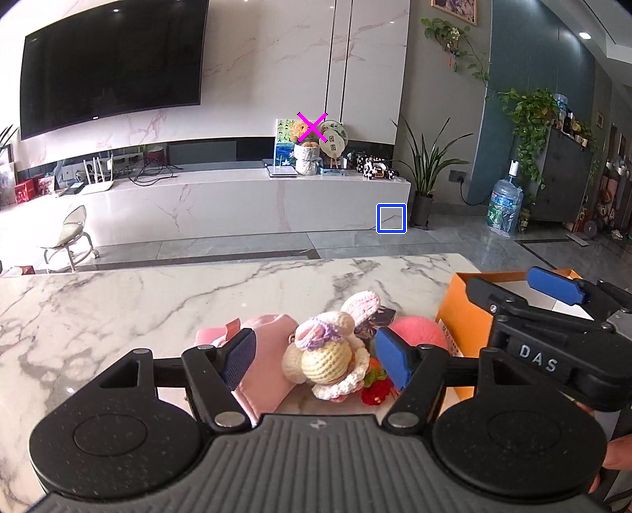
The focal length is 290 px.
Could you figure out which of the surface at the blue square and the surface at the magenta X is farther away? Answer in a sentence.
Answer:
My answer is the surface at the blue square.
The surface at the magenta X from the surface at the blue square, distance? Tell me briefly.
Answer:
Best guess: 27.6 in.
